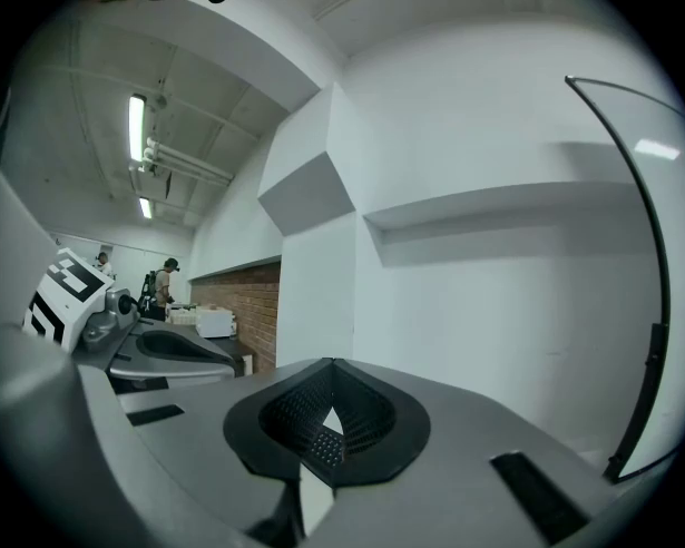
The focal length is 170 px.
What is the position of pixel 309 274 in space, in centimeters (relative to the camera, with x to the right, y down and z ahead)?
(-12.6, 0.2, 62.3)

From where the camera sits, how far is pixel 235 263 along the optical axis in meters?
1.281

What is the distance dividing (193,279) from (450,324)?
14.708 feet

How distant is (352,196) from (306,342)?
1.758 feet

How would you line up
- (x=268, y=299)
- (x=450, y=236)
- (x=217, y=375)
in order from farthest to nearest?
(x=268, y=299) → (x=450, y=236) → (x=217, y=375)

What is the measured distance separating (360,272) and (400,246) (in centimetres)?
21.4

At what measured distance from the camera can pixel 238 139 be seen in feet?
5.259

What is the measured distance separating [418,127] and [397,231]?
0.385m

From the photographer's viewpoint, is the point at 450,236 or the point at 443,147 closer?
the point at 443,147

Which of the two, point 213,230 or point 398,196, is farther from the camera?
point 213,230

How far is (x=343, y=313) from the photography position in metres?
0.504

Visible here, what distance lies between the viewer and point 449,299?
49.1cm

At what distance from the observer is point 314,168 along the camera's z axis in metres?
0.480

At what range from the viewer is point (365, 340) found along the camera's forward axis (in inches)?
20.59

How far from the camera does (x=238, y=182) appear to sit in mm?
1704

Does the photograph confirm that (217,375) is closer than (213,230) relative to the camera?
Yes

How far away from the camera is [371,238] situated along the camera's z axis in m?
0.596

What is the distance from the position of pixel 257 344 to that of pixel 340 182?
125.5 cm

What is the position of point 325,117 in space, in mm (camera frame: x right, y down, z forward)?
(-58, -556, 466)

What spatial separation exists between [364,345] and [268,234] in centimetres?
84.9

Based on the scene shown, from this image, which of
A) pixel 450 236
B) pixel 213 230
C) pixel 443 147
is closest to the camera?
pixel 443 147

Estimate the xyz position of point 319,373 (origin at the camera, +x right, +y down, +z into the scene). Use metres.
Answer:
(-0.015, 0.063, 0.096)

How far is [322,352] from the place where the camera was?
53.4cm
